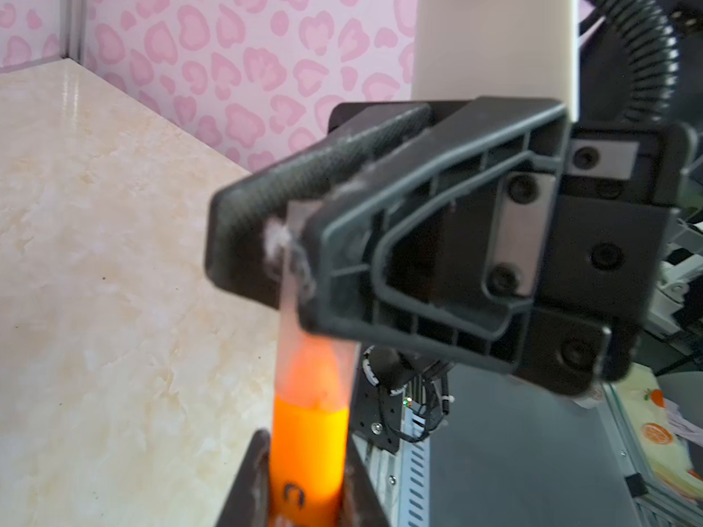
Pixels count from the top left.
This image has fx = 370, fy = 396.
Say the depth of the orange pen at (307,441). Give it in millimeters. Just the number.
72
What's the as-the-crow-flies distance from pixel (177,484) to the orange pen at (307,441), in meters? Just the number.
0.353
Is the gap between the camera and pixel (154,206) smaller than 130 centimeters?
Yes
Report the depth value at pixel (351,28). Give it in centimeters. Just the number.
60.7
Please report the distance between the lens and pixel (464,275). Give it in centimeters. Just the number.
10.1
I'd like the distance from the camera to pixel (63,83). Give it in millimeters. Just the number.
582
